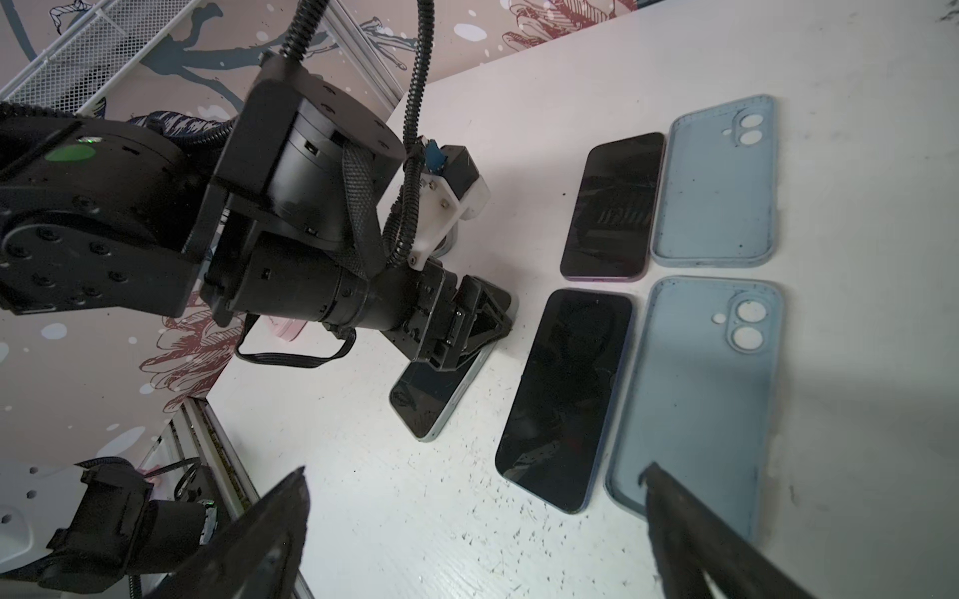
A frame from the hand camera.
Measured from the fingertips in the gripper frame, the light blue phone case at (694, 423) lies 5 inches to the right, 3 inches down and 4 inches forward.
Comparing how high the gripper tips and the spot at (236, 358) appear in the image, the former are lower.
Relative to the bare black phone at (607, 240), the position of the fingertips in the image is lower.
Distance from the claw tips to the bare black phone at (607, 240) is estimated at 10 inches.
